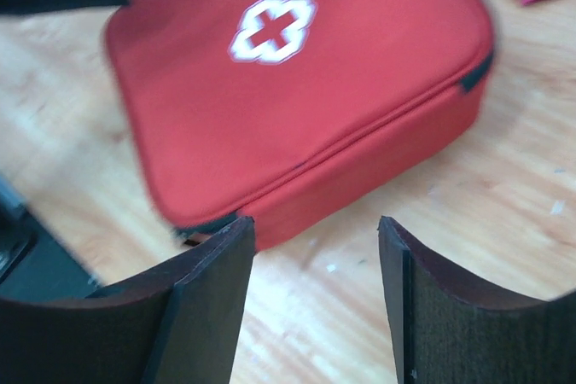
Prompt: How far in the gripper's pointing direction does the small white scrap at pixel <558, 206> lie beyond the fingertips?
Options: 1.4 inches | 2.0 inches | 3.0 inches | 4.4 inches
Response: 3.0 inches

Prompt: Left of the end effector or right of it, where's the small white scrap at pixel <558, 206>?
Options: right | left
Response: right

